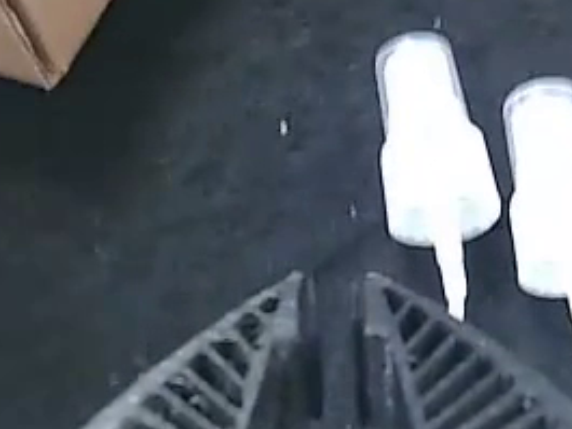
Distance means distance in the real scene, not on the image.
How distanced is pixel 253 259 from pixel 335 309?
21 millimetres

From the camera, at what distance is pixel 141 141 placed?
8.87 inches

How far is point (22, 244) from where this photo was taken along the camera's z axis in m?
0.22

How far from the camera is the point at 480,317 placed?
19.6cm

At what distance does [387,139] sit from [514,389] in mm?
105

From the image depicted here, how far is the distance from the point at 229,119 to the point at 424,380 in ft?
0.40

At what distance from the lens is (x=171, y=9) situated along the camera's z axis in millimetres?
241

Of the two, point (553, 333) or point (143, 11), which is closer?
point (553, 333)

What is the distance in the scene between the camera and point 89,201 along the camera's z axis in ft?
0.72

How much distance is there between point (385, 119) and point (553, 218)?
4.9 cm

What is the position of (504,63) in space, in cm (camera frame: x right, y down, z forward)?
(5.1, -3.5, 22.2)

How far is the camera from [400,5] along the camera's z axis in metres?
0.23

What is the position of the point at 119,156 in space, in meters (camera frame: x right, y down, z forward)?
(-0.037, -0.013, 0.224)

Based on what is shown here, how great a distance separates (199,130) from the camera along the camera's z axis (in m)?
0.23

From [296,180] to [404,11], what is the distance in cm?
5.2

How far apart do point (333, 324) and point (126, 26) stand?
92mm

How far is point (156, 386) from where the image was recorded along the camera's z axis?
0.11 metres

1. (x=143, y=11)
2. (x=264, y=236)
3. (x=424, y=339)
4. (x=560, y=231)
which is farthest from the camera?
(x=143, y=11)

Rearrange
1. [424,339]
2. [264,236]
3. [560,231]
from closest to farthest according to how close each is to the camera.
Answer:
[424,339]
[560,231]
[264,236]

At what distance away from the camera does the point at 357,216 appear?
0.689 ft

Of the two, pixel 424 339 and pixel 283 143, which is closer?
pixel 424 339

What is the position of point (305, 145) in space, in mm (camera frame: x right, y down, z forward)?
(4, -16, 219)
